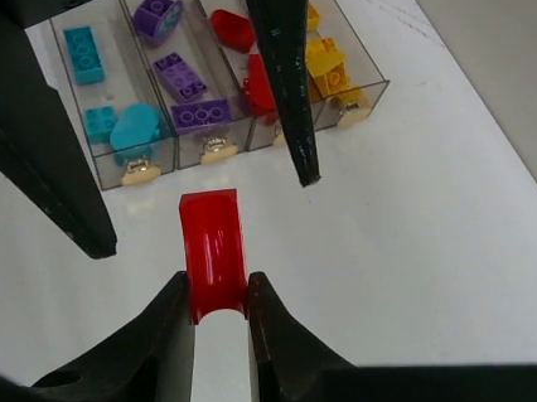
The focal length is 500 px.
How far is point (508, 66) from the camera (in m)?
0.56
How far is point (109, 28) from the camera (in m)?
0.59
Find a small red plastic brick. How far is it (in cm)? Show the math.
Location: (233, 29)
Edges: (225, 45), (238, 15)
Span in the image = sqrt((238 - 225)**2 + (45 - 15)**2) = 33 px
Actual span ~ 4.0 cm
Distance = focal length * actual span / span in the image = 500 * 4.0 / 33 = 60.6 cm
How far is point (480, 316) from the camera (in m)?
0.50
